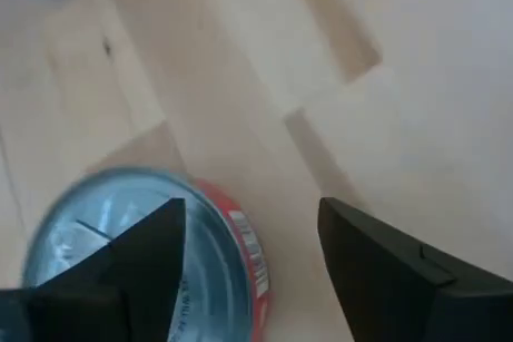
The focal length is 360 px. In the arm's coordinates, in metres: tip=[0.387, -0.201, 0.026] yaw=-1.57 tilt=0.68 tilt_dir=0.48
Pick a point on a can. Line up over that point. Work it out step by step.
Can: at (224, 292)
Spot straight below the gripper: (281, 213)
Error right in the picture ~ -0.012 m
Error up in the picture ~ -0.026 m
Picture right, in the arm's axes = (cos(yaw), sin(yaw)) = (cos(-1.57), sin(-1.57)) = (0.001, -1.000)
Picture up, in the arm's axes = (-sin(yaw), cos(yaw)) = (1.000, 0.001)
Move = error right * picture right + error up * picture up = -0.012 * (0.001, -1.000) + (-0.026) * (1.000, 0.001) = (-0.026, 0.012) m
Target = tip + move = (0.387, -0.201) + (-0.026, 0.012) = (0.361, -0.189) m
Distance to move = sqrt((-0.026)**2 + 0.012**2) = 0.029 m
Lined up to begin with (within 0.02 m)? 0.029 >= 0.02, so no
